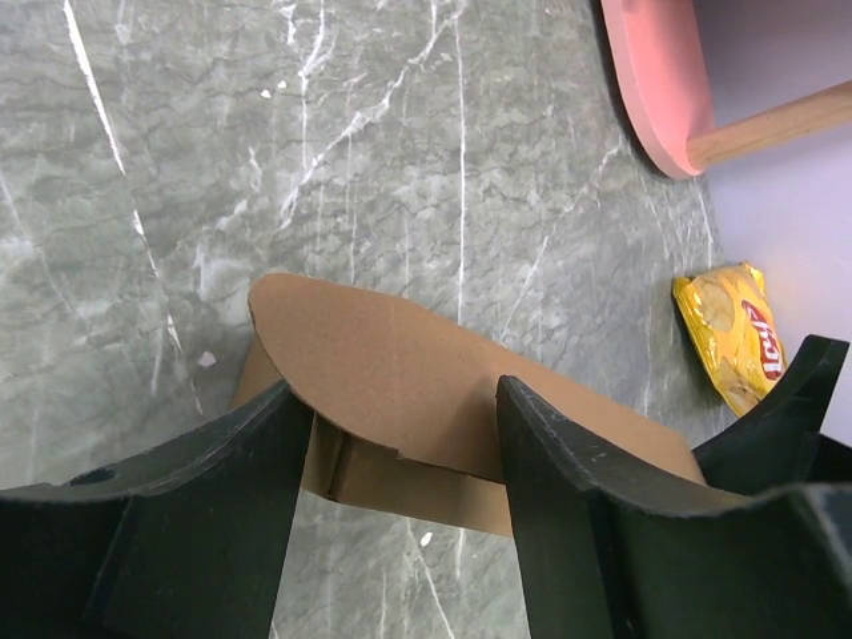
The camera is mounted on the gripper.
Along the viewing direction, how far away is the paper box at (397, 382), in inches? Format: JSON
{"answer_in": 5.6}
